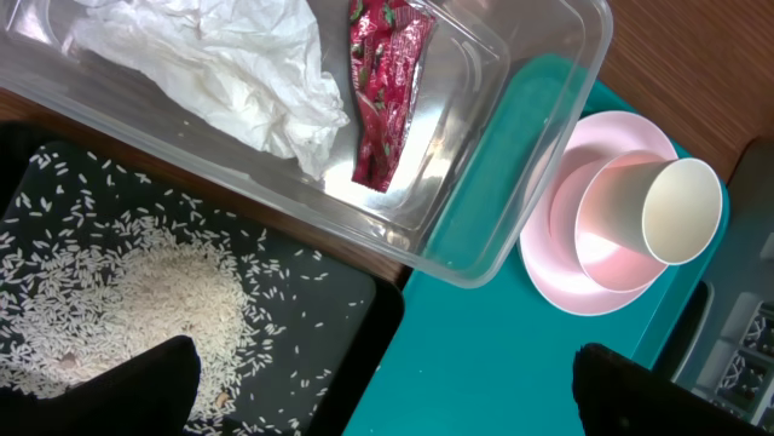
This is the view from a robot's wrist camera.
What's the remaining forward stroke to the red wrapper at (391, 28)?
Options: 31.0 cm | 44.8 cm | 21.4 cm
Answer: 21.4 cm
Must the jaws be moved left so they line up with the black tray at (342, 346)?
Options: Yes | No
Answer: Yes
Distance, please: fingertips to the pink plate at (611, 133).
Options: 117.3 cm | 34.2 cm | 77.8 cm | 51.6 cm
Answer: 34.2 cm
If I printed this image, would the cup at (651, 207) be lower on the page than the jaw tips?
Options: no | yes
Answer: no
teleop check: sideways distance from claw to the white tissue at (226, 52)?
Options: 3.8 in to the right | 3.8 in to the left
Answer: 3.8 in to the left
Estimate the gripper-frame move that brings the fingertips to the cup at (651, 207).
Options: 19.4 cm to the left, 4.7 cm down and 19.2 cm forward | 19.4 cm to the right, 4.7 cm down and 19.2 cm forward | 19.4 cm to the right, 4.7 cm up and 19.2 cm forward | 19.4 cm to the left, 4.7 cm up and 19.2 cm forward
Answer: 19.4 cm to the right, 4.7 cm down and 19.2 cm forward
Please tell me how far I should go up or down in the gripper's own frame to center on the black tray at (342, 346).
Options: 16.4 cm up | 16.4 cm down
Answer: 16.4 cm down
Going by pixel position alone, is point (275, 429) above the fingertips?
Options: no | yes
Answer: no
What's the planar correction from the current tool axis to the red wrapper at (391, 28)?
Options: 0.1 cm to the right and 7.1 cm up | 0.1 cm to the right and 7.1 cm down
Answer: 0.1 cm to the right and 7.1 cm up
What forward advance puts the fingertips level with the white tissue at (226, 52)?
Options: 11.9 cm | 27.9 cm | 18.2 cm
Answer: 18.2 cm
